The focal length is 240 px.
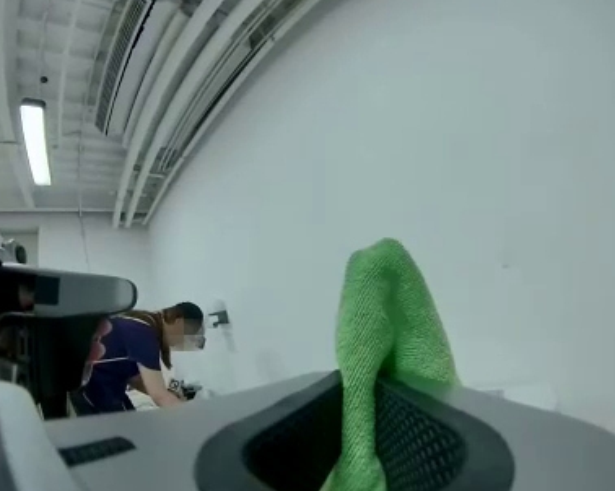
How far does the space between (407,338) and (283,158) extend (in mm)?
1296

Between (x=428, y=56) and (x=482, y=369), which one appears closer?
(x=482, y=369)

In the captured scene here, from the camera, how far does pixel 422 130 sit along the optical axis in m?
0.750

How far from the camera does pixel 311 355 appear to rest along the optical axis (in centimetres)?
113.0

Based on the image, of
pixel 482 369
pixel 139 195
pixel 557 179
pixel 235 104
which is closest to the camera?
pixel 557 179

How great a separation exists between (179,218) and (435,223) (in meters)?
2.426

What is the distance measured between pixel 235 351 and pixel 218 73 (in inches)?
76.50

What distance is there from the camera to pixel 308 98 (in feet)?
3.826

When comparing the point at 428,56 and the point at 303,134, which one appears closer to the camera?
the point at 428,56

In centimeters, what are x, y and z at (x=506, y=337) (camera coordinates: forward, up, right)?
(54.3, -27.6, 57.8)

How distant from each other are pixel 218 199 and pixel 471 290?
5.576 feet

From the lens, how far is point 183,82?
1.466m

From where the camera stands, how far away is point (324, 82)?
1.090m

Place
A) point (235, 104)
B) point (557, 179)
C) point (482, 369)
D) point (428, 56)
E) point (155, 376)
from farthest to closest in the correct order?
point (235, 104)
point (155, 376)
point (428, 56)
point (482, 369)
point (557, 179)

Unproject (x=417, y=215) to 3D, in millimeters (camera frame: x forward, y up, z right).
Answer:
(766, 106, 366)

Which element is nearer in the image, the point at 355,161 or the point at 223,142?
the point at 355,161

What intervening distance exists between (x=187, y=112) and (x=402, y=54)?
1.736 metres

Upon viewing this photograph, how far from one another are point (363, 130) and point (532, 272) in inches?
31.50

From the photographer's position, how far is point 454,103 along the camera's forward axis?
2.173ft

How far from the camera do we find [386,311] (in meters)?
0.100

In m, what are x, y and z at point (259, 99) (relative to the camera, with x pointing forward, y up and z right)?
(1.481, 0.927, -0.335)

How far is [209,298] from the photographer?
1931 mm

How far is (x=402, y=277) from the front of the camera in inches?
3.98
